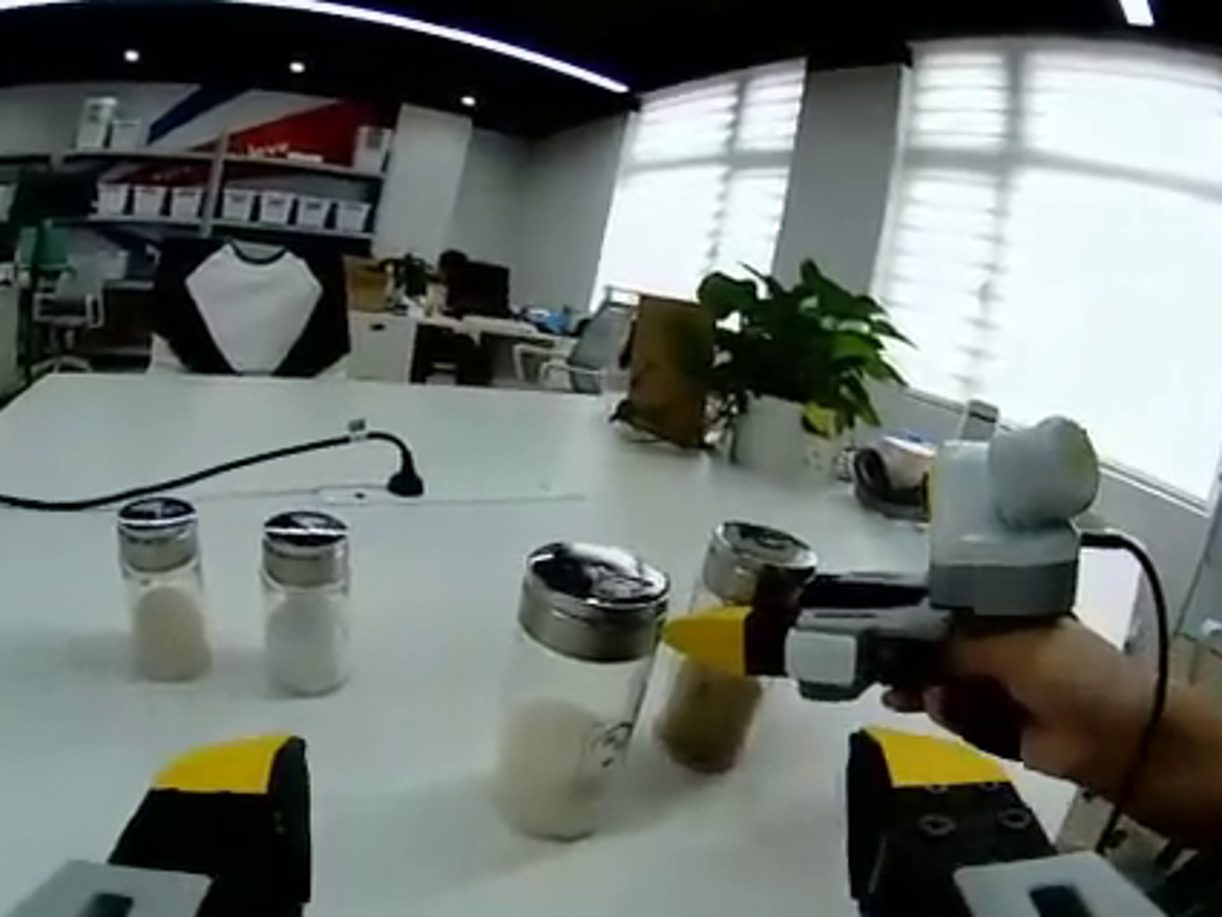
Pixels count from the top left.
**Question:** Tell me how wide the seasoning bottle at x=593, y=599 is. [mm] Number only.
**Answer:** 49

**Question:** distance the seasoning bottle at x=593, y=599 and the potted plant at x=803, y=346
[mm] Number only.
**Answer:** 822

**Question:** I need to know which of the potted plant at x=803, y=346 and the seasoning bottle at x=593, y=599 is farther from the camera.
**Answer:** potted plant

